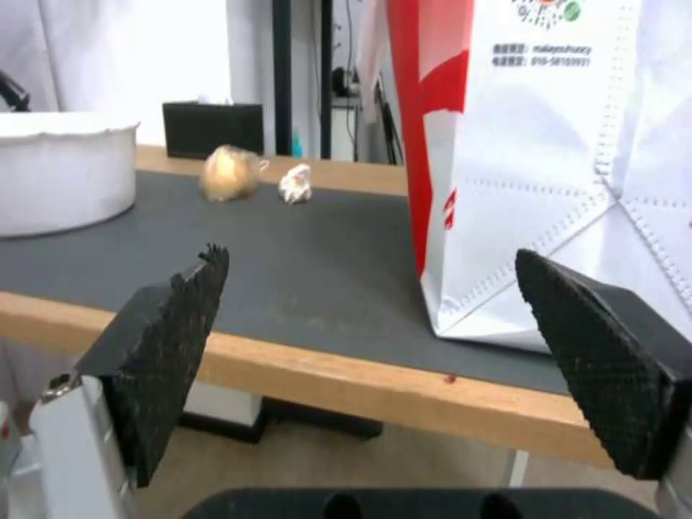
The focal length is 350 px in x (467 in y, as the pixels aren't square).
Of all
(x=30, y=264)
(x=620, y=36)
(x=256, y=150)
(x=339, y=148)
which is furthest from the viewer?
(x=339, y=148)

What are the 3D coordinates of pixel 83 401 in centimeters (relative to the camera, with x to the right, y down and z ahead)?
(-5.0, 2.1, 6.6)

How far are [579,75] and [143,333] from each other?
257 mm

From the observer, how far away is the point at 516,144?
0.237 meters

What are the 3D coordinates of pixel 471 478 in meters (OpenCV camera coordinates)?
(0.407, 0.546, 1.138)

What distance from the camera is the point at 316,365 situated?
26.5 centimetres

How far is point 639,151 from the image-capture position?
21.6 centimetres

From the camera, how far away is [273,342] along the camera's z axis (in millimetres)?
285

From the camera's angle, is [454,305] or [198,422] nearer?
[454,305]

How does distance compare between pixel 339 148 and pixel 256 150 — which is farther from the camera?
pixel 339 148

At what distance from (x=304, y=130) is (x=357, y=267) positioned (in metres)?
1.142

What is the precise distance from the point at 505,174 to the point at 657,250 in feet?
0.332

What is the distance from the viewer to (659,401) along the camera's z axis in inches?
2.78

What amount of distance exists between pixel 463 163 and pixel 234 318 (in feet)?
0.698

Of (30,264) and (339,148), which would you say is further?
(339,148)

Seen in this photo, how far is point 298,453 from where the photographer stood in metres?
1.192

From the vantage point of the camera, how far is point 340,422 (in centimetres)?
126.3

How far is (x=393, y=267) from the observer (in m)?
0.395

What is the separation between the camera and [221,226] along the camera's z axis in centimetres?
48.7

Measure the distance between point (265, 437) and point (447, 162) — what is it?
1185mm

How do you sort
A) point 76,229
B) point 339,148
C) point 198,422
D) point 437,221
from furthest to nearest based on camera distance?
point 339,148 → point 198,422 → point 76,229 → point 437,221

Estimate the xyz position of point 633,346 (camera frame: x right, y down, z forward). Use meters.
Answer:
(0.064, 0.015, 0.077)

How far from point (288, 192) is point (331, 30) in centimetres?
112.5
